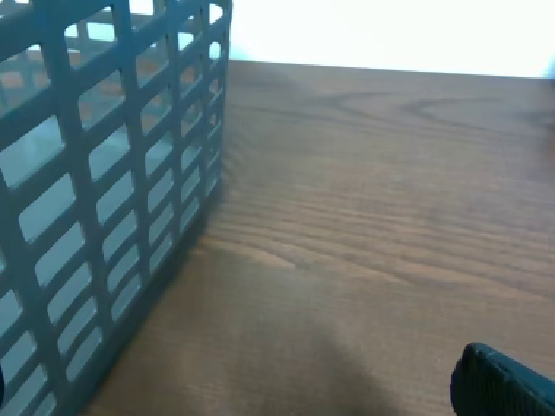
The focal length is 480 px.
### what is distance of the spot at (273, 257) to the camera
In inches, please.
Looks like 13.2 in.

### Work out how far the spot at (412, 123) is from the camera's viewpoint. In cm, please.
The camera is 48.5 cm from the spot at (412, 123).

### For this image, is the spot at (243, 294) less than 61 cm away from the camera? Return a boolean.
true

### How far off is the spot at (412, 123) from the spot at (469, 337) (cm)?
My estimate is 25.2 cm.

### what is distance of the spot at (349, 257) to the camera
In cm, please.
33.8 cm from the camera.

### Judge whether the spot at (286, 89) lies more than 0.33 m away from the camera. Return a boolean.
true

